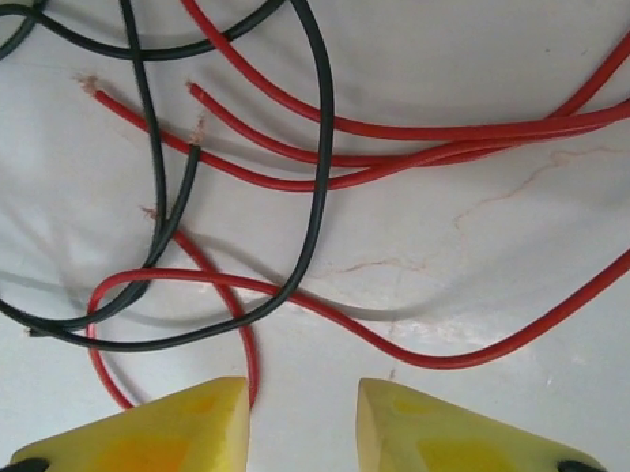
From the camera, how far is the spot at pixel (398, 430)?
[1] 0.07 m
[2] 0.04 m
1
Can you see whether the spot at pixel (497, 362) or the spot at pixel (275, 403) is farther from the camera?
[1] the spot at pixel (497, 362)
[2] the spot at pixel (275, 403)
2
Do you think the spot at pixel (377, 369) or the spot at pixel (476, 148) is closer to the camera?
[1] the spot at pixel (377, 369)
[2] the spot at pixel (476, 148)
2
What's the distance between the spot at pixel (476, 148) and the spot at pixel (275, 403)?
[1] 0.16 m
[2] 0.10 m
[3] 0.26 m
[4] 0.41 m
2
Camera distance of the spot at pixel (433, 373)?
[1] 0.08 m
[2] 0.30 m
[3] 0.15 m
3
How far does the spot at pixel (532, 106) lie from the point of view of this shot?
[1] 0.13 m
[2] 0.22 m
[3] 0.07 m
1
